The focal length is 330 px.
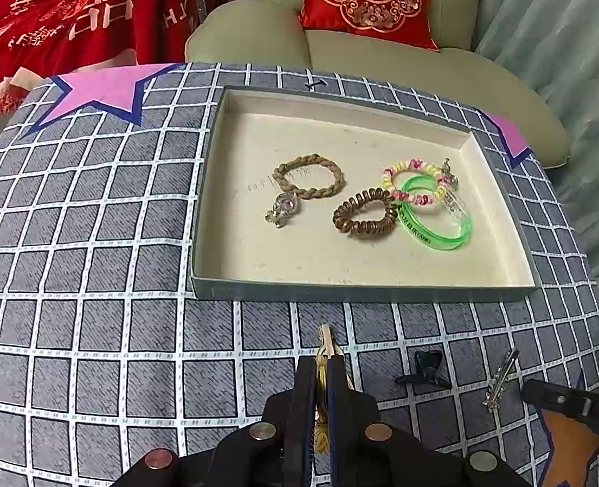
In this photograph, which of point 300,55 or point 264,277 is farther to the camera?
point 300,55

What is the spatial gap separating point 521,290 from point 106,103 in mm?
463

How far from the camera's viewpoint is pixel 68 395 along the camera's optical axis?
6.48 inches

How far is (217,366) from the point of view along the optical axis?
0.20 m

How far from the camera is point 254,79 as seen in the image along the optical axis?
371mm

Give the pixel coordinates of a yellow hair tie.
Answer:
[321, 413]

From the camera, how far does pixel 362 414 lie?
0.260 ft

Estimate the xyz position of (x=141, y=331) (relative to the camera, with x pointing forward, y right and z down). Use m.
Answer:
(0.200, -0.106, 0.055)

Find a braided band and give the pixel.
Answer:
(307, 174)

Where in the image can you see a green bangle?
(436, 221)

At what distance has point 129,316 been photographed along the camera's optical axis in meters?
0.20

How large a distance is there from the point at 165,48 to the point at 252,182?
24.12 inches

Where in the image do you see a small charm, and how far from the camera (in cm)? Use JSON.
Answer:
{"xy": [281, 207], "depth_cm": 26.0}

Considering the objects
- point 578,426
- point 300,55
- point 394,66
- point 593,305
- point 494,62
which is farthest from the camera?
point 494,62

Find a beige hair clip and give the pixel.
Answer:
(328, 337)

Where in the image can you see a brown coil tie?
(365, 214)

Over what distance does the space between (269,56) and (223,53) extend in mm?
83

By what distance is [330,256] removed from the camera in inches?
9.93

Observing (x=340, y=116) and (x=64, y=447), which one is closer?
(x=64, y=447)

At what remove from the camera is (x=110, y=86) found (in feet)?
1.09

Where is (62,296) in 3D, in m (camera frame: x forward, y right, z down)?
(0.198, -0.175, 0.033)

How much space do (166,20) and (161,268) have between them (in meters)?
0.68

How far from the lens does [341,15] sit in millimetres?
742
